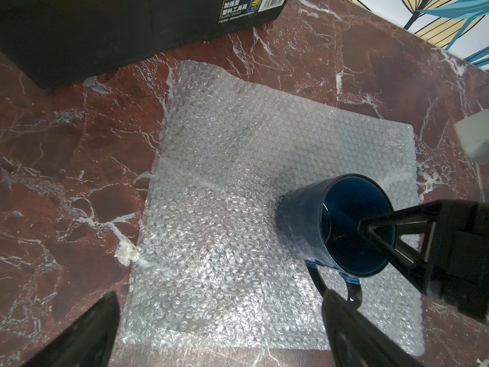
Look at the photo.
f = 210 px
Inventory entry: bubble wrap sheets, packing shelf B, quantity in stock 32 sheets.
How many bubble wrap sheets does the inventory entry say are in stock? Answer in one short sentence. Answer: The entry lists 32 sheets in stock.
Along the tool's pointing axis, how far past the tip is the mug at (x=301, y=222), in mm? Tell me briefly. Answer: 113 millimetres forward.
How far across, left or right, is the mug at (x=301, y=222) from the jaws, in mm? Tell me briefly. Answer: From here, 87 millimetres right.
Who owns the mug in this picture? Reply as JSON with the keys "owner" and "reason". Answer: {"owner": null, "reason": "The photo doesn't show who owns the mug, so I can't tell."}
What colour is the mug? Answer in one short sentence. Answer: The mug is dark blue.
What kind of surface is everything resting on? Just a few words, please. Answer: A reddish-brown, marble-patterned surface
